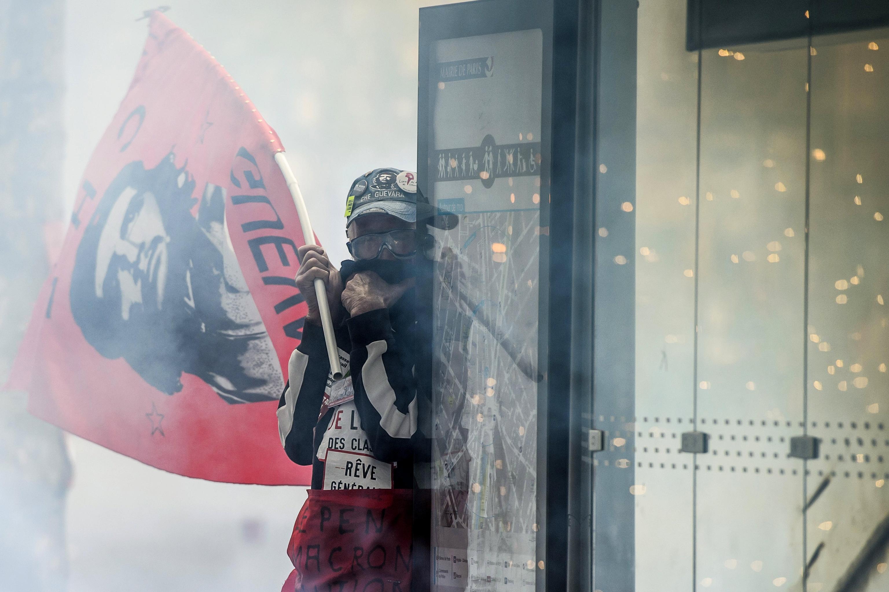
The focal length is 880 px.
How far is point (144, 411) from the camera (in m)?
2.741
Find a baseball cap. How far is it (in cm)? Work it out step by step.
Pixel: (394, 198)
Edge pixels: (350, 188), (456, 216)
Span in pixels = √((456 − 350)² + (216 − 188)²) = 110 px
Real span ≈ 26.5 cm
Depth = focal length × real span / span in pixels = 880 × 26.5 / 110 = 212.0 cm
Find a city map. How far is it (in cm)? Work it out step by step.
Pixel: (484, 311)
Edge pixels: (484, 587), (493, 35)
Span in pixels = √((493 − 484)² + (587 − 35)²) = 552 px
Real span ≈ 114.6 cm
Depth = focal length × real span / span in pixels = 880 × 114.6 / 552 = 182.7 cm
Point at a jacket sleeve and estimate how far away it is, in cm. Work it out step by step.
Pixel: (383, 385)
Edge pixels: (369, 311), (396, 460)
Span in pixels = √((396 − 369)² + (460 − 311)²) = 151 px
Real span ≈ 34.1 cm
Depth = focal length × real span / span in pixels = 880 × 34.1 / 151 = 198.7 cm
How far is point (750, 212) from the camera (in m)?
1.755
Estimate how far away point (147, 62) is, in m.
2.841
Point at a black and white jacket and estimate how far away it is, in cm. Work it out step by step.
Pixel: (361, 419)
Edge pixels: (340, 487), (372, 311)
Span in pixels = √((372 − 340)² + (487 − 311)²) = 179 px
Real span ≈ 40.9 cm
Depth = focal length × real span / span in pixels = 880 × 40.9 / 179 = 201.1 cm
